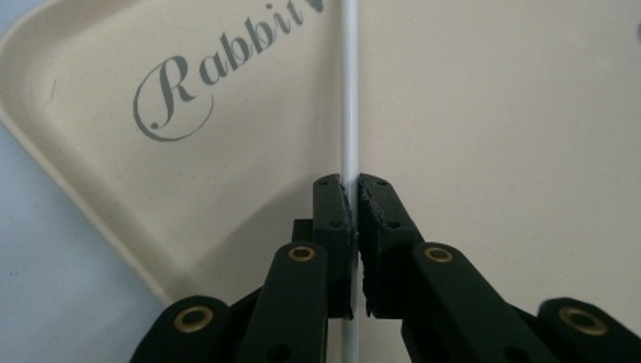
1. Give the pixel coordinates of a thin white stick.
(349,91)
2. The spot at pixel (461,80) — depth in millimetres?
roughly 155 mm
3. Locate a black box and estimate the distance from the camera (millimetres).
can't see any black box
